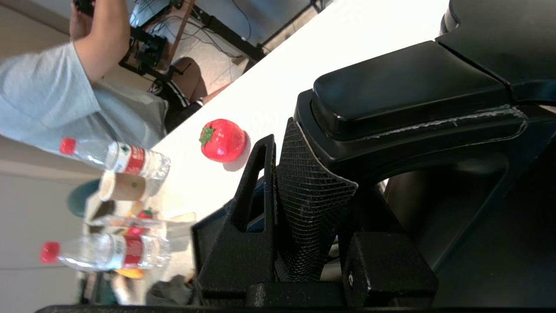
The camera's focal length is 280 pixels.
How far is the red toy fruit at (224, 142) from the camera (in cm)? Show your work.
Real size ≈ 7.8 cm
Endpoints: (202, 131), (242, 151)
Apparent size = √((242 - 202)² + (151 - 131)²) = 45 px
Depth = focal length × real size / apparent size = 280 × 7.8 / 45 = 48.5 cm
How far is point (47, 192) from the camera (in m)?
1.758
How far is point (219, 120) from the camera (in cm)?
47.3
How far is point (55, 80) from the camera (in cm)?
72.2
